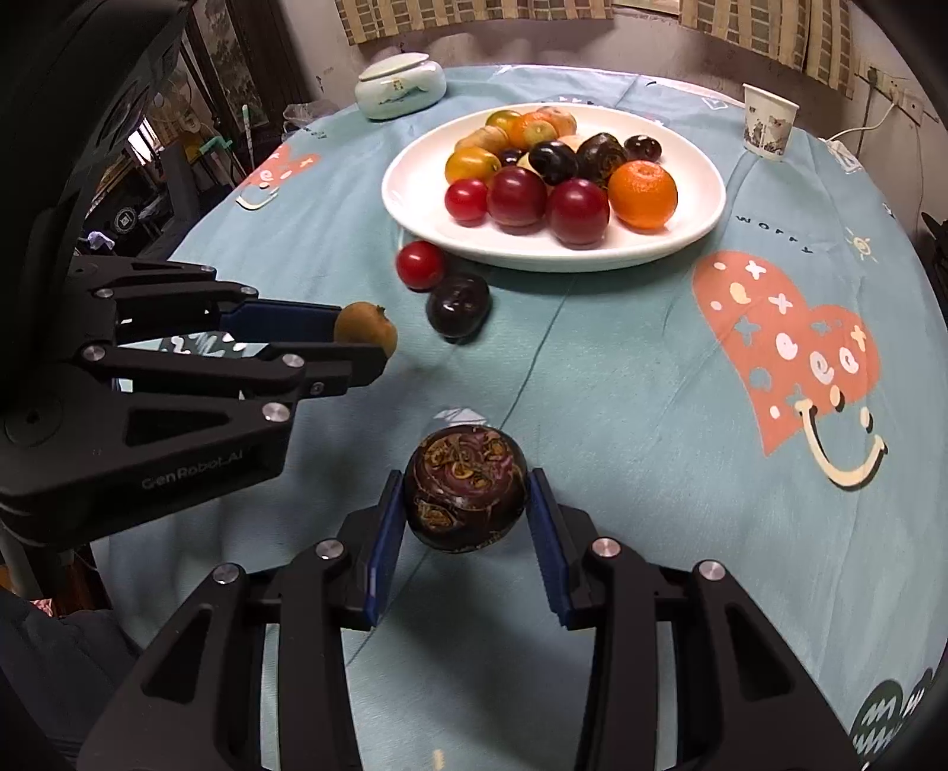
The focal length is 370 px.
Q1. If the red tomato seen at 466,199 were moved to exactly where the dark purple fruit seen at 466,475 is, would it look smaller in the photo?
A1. no

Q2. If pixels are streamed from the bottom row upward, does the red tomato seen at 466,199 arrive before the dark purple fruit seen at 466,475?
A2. no

